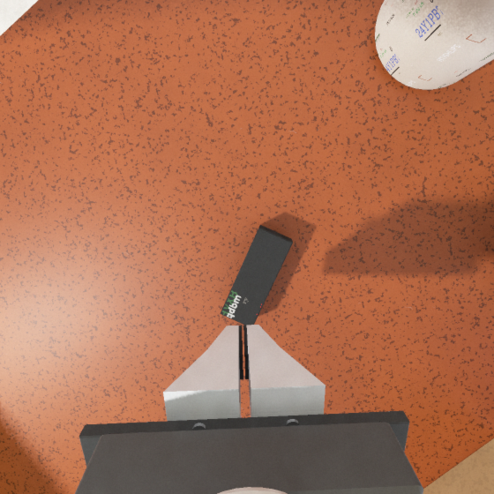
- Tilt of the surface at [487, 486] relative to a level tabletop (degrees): 90 degrees
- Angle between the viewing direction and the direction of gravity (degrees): 10 degrees
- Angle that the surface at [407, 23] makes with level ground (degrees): 90 degrees
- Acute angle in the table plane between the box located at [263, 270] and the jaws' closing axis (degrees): 64 degrees
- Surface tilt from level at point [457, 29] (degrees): 90 degrees
